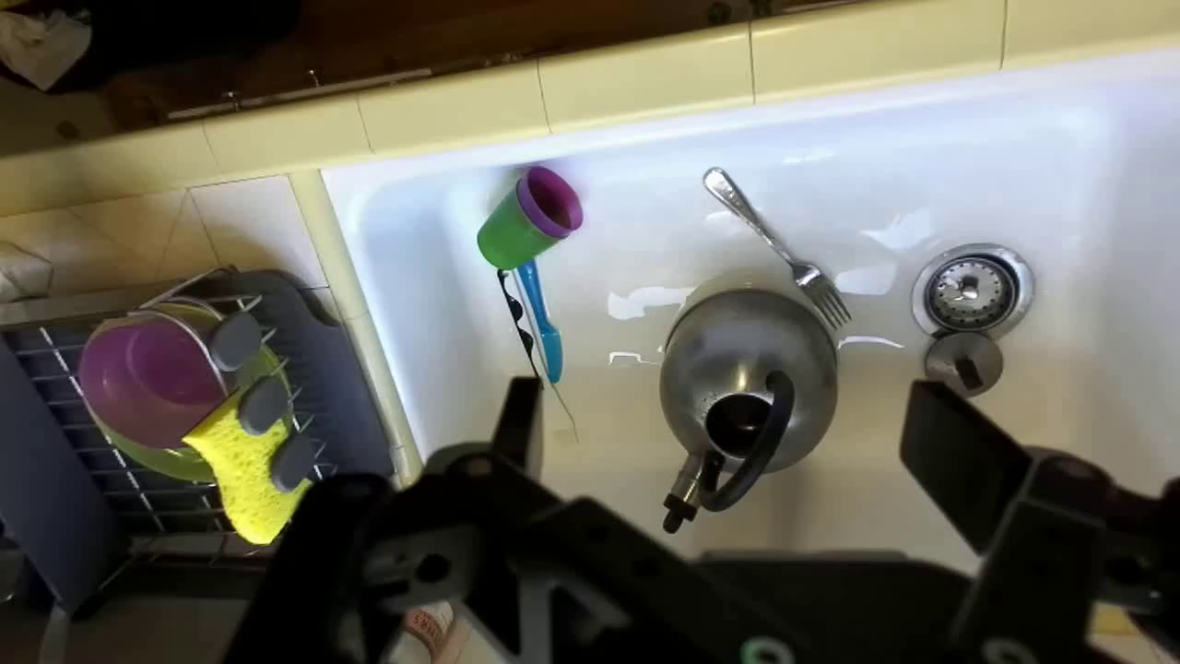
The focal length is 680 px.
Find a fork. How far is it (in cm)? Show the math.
Location: (761, 226)
Endpoints: (710, 169), (847, 322)
Span in pixels = √((847 - 710)² + (322 - 169)²) = 205 px
True span ≈ 21.8 cm
Depth = focal length × true span / span in pixels = 680 × 21.8 / 205 = 72.3 cm
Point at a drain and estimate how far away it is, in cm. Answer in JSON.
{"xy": [971, 290], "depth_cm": 67.5}
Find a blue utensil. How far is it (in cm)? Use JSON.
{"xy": [543, 324], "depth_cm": 80.6}
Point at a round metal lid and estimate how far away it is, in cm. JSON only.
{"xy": [963, 362], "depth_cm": 68.8}
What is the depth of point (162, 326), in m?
0.606
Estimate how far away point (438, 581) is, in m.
0.115
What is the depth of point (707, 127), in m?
0.516
